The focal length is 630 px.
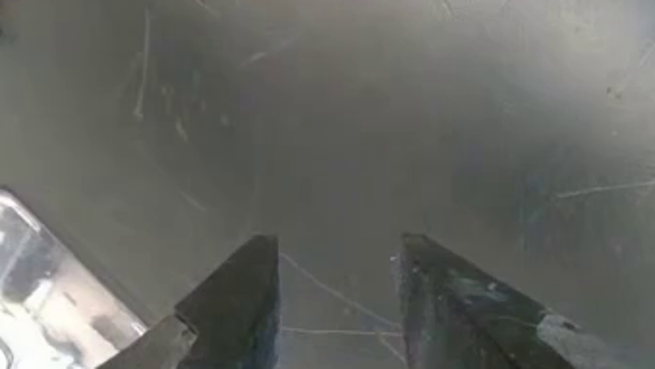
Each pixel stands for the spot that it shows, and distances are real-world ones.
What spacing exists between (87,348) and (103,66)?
0.126 m

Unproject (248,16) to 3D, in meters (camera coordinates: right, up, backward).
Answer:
(-0.031, 0.065, -0.236)

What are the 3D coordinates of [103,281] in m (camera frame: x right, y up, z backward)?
(-0.100, -0.043, -0.273)

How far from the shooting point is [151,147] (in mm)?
257

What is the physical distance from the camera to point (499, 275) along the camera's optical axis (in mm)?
222

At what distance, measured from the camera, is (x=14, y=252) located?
276 mm

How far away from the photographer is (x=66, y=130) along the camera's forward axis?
26.9cm

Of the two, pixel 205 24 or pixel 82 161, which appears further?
pixel 82 161

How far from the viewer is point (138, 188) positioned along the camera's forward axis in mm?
262

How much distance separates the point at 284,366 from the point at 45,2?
0.187 meters

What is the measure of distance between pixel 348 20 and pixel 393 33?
0.017 metres

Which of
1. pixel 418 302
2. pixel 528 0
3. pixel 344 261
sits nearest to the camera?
pixel 418 302

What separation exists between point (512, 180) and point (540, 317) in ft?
0.475

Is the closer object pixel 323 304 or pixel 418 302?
pixel 418 302

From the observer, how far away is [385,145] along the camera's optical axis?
22.8 centimetres

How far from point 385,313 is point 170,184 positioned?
10.0 cm

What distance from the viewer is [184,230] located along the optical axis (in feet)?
0.844

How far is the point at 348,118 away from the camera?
0.230 m

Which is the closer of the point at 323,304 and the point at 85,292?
the point at 323,304

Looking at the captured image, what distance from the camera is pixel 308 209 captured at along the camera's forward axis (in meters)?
0.240

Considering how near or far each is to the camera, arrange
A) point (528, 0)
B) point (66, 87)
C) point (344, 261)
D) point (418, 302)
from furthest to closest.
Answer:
point (66, 87) > point (344, 261) > point (528, 0) > point (418, 302)

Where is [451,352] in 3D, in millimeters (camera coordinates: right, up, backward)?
(15, -21, -82)

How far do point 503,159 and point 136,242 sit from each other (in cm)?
15.3
